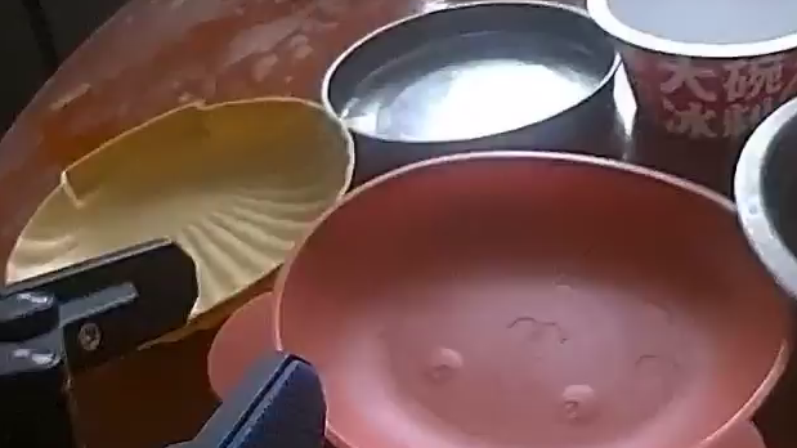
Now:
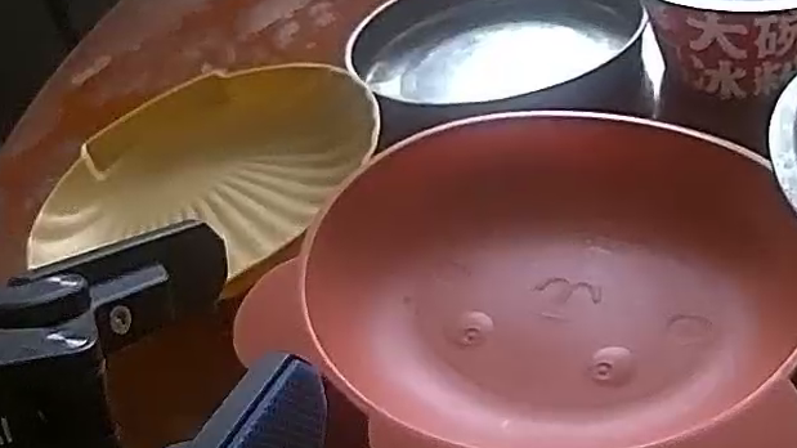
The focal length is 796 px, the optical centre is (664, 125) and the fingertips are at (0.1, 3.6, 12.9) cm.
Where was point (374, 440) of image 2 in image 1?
out of view
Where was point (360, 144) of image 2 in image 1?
[335, 180]
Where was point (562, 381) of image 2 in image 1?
[529, 419]
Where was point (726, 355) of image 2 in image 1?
[690, 396]
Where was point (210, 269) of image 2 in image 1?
[180, 291]
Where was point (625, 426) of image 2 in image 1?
out of view
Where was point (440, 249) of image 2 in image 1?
[413, 285]
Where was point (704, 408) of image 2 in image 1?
[667, 447]
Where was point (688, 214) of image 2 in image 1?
[655, 255]
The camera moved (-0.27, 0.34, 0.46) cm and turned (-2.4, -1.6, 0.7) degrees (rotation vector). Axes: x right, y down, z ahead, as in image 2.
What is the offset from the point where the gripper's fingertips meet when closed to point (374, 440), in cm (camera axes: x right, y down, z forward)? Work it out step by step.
Same point in image 1: out of view, so can't triangulate
Estimated depth ≈ 16.7 cm
Right of the camera ≈ -6.8 cm
Down from the camera ≈ 7.4 cm
Offset = (right, down, depth) - fingertips = (-6.8, 7.4, 16.7) - (0.1, 3.6, 12.9) = (-6.9, 3.8, 3.8) cm
Between the fingers? no
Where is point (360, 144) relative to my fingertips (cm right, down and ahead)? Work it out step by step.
Same point in image 1: (335, 180)
Lens distortion: too large to triangulate
Estimated depth ≈ 28.7 cm
Right of the camera ≈ -11.5 cm
Down from the camera ≈ 0.7 cm
Offset = (right, down, depth) - fingertips = (-11.5, 0.7, 28.7) - (0.1, 3.6, 12.9) = (-11.6, -2.9, 15.8) cm
Between the fingers? no
